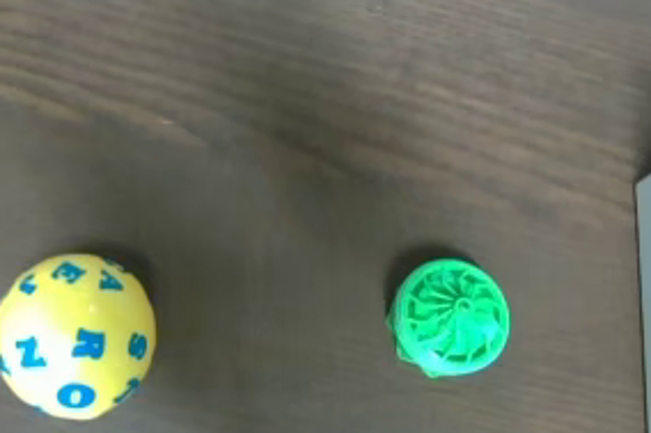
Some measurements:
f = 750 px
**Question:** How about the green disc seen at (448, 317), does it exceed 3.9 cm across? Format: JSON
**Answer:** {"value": true}

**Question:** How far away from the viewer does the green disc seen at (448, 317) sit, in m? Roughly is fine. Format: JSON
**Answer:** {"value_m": 0.33}

